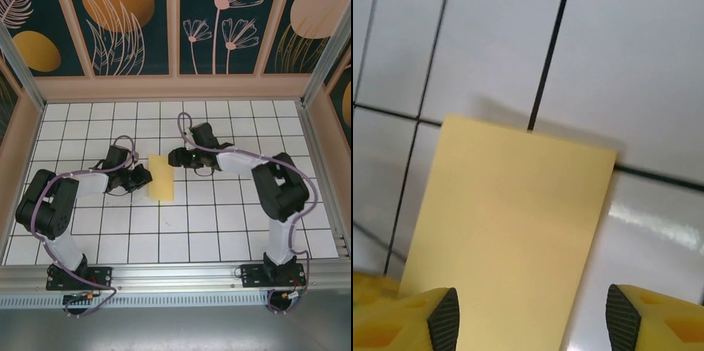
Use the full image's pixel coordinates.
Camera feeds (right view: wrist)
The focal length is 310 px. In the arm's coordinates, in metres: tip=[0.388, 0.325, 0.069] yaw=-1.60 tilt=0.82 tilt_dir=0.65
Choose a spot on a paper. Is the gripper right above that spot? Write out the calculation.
Paper: pixel (511, 234)
Where the gripper would land: (601, 279)
Error right in the picture ≈ -0.044 m
Error up in the picture ≈ 0.022 m
Picture right, in the arm's axes = (cos(yaw), sin(yaw)) = (cos(-1.60), sin(-1.60)) = (-0.029, -1.000)
Picture up, in the arm's axes = (-sin(yaw), cos(yaw)) = (1.000, -0.029)
Move = error right × picture right + error up × picture up = -0.044 × (-0.029, -1.000) + 0.022 × (1.000, -0.029) = (0.023, 0.043) m
New position = tip + move = (0.388, 0.325) + (0.023, 0.043) = (0.411, 0.368) m
Length of the move = √(0.023² + 0.043²) = 0.049 m
Lined up (within 0.02 m)? 0.049 ≥ 0.02, so no
